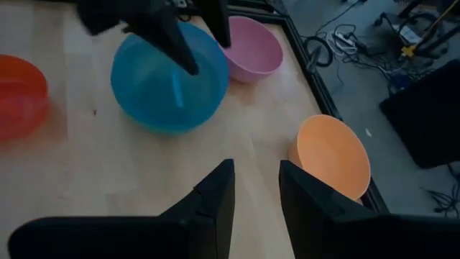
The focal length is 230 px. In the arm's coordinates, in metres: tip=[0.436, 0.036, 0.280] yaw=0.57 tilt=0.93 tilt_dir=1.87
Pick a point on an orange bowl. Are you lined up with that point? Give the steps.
Orange bowl: at (24, 103)
Spot straight below the gripper: (174, 233)
Offset right in the image ~ -0.240 m
Offset up in the image ~ 0.165 m
Image right, in the arm's axes = (cos(yaw), sin(yaw)) = (cos(0.57), sin(0.57)) = (0.842, 0.540)
Image up, in the arm's axes = (-sin(yaw), cos(yaw)) = (-0.540, 0.842)
Move = offset right * image right + offset up * image up = -0.240 * (0.842, 0.540) + 0.165 * (-0.540, 0.842) = (-0.291, 0.009) m
Target = tip + move = (0.436, 0.036) + (-0.291, 0.009) = (0.145, 0.045) m
Distance to move = sqrt((-0.291)**2 + 0.009**2) = 0.291 m
Lined up (within 0.02 m)? 0.291 >= 0.02, so no
